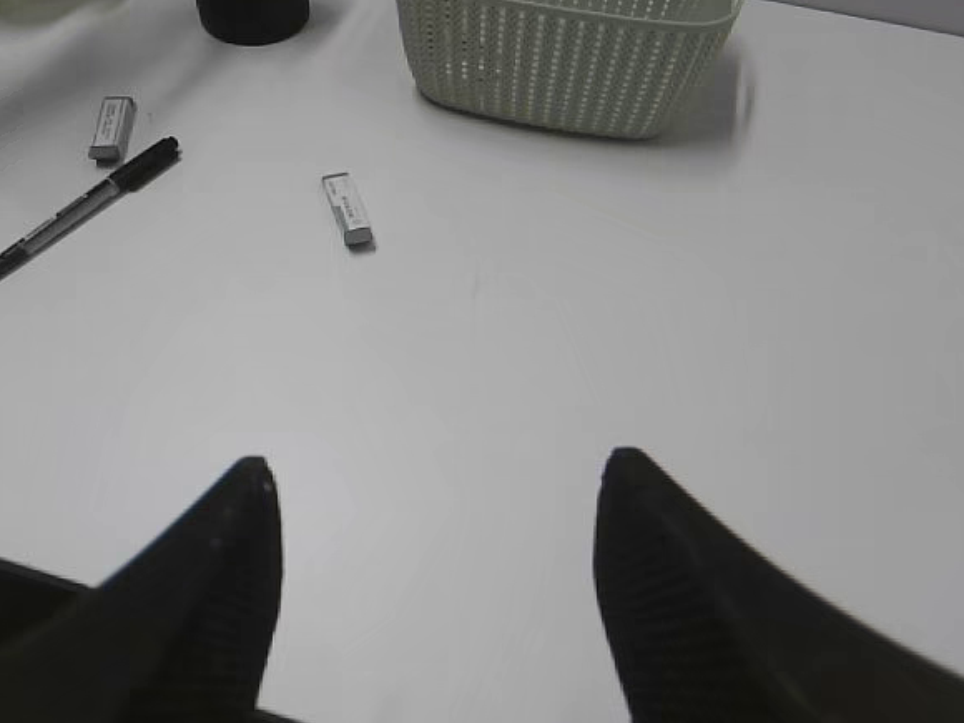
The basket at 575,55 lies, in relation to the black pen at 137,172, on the right side of it in the image.
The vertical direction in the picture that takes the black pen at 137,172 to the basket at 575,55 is up.
